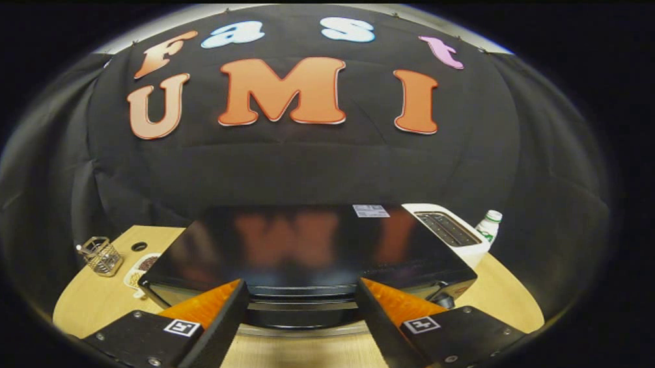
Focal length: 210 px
the wooden table at (297, 366) vs the white slot toaster at (452, 229) closest	wooden table
the black toaster oven at (306, 246) distance from viewpoint (metres)	0.231
the point at (310, 365) distance from lens (metres)	0.186
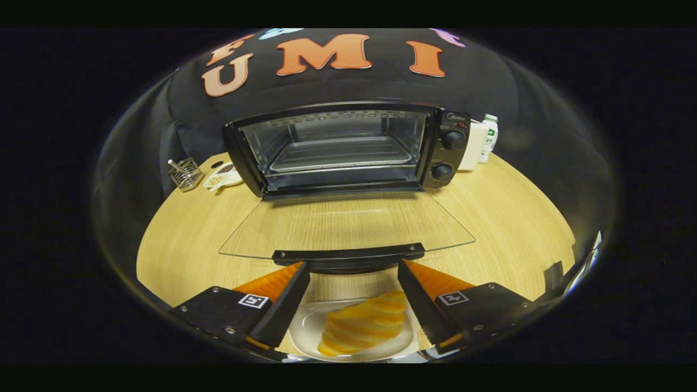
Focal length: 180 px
the point at (213, 206) vs the small dish at (224, 174) closest	point at (213, 206)
the white plate at (300, 328) distance from viewpoint (metres)	0.142
the white box at (472, 145) distance from lens (metres)	0.327
